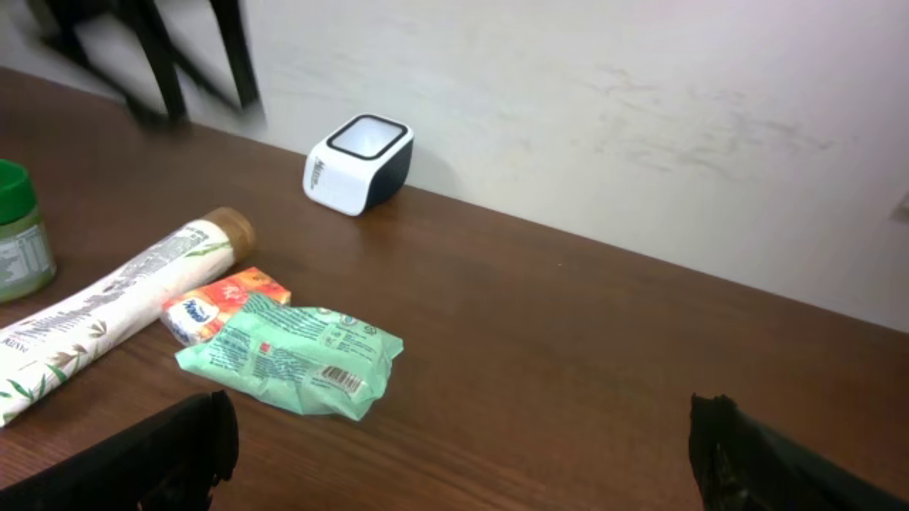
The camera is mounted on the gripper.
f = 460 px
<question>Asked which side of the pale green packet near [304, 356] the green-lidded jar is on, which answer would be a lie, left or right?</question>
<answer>right</answer>
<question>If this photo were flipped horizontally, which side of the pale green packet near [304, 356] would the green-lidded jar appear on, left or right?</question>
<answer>right</answer>
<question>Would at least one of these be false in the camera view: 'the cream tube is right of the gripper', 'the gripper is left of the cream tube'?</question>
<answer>yes</answer>
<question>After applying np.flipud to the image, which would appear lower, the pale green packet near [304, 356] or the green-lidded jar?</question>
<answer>the green-lidded jar</answer>
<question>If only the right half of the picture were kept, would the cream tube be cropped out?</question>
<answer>yes</answer>
